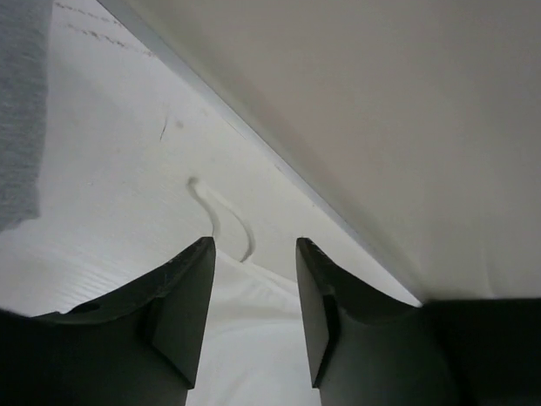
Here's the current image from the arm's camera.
Please report the distance between the lens and the surface at (201, 331). Answer: 13.0 cm
depth of the surface at (91, 333) Answer: 4.9 cm
Please report the distance between the lens and the surface at (328, 88). Answer: 33.9 cm
From this vantage point, how far off is the surface at (247, 291)? Answer: 35.1 cm
camera to the surface at (43, 175) distance pls Answer: 23.6 cm
